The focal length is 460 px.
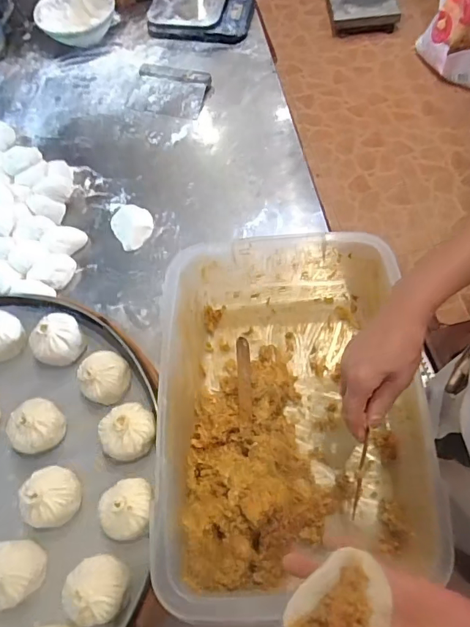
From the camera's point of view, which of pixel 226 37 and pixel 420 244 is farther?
pixel 420 244

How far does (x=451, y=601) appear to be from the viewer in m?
0.320

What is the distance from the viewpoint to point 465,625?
1.004 feet

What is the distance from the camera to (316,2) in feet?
6.989

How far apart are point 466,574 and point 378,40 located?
235.4cm

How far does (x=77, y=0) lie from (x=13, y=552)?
1.018 meters

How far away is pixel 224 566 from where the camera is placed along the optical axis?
0.451m

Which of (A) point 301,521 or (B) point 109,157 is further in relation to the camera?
(B) point 109,157

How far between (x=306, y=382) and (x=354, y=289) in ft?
0.489

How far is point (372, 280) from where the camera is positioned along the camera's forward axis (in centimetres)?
59.7

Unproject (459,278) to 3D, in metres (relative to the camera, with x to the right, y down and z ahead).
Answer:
(0.218, -0.034, 0.424)

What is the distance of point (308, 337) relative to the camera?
653 millimetres

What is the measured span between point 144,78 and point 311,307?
59.1 centimetres

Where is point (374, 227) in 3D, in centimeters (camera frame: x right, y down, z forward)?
(51.1, -31.3, 162.2)

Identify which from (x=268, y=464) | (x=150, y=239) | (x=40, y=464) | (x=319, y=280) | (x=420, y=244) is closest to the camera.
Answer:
(x=268, y=464)

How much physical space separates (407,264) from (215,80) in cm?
94.1

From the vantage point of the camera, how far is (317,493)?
559 mm

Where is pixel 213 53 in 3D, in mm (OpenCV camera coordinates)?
(-38, -522, 936)

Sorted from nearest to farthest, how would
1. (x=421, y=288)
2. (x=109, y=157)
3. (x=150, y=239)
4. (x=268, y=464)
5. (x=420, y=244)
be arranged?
(x=421, y=288) < (x=268, y=464) < (x=150, y=239) < (x=109, y=157) < (x=420, y=244)

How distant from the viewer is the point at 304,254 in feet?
1.924

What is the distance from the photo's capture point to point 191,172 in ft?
2.678

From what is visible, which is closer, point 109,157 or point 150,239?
point 150,239

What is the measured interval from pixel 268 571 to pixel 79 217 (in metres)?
0.614
